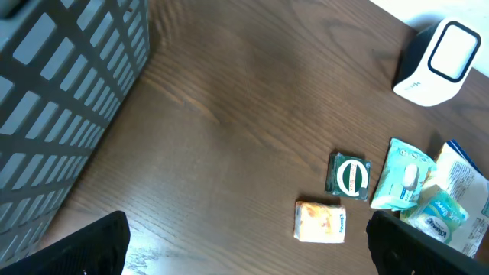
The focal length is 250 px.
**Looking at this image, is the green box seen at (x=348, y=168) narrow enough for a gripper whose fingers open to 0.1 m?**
Yes.

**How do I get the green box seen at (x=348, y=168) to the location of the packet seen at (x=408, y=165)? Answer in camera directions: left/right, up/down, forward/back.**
Right by 0.103 m, then up by 0.003 m, then forward by 0.014 m.

